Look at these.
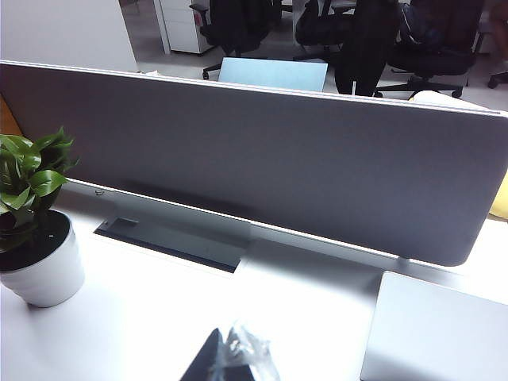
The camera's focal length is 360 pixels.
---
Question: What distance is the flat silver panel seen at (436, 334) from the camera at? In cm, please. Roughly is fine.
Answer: 48

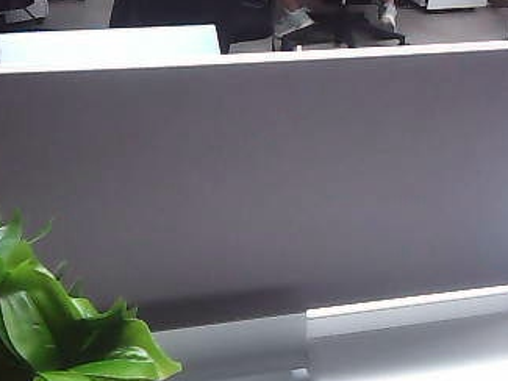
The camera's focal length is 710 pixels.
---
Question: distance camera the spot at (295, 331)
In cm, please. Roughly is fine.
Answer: 80

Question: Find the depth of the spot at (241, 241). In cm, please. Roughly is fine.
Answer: 76

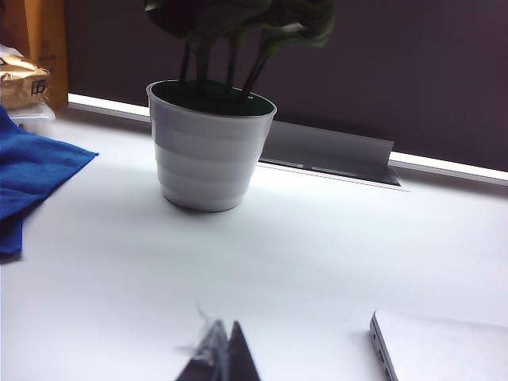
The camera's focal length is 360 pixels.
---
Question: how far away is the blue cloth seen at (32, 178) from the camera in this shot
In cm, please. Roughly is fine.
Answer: 44

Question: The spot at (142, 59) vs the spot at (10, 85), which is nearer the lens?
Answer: spot at (10, 85)

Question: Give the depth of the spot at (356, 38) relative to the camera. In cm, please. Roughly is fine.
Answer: 66

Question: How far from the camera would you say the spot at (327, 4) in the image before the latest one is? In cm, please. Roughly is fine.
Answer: 360

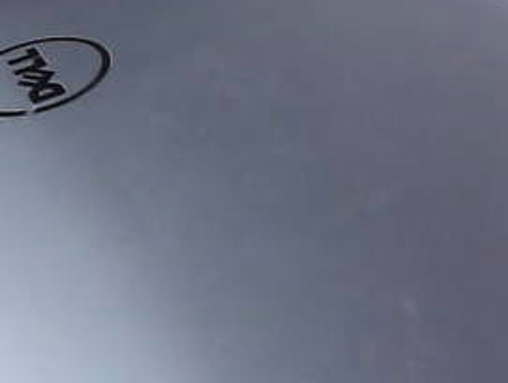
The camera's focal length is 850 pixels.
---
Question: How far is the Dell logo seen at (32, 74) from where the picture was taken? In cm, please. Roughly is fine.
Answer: 23

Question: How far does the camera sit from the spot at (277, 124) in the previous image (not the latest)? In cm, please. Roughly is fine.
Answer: 71

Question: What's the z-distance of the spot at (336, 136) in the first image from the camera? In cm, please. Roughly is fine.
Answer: 61

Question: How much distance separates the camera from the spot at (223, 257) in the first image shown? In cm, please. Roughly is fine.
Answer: 78

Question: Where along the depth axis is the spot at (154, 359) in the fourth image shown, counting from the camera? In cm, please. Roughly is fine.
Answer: 14

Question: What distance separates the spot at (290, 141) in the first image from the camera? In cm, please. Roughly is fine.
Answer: 66

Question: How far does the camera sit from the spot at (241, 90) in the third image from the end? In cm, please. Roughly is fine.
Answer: 67

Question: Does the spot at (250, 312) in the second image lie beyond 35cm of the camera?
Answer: yes

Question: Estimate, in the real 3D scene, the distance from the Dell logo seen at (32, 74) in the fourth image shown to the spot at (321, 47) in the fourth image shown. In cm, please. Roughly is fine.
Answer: 8

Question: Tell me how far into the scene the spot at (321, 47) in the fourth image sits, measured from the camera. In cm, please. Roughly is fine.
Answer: 22

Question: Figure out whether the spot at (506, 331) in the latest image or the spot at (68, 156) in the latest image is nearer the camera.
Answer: spot at (506, 331) in the latest image

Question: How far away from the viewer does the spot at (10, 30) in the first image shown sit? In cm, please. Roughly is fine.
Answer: 123

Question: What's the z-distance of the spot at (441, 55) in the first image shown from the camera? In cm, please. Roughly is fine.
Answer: 232

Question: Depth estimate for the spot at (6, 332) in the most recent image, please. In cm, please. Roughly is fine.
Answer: 15

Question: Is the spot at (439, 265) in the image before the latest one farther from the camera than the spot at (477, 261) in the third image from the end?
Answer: no

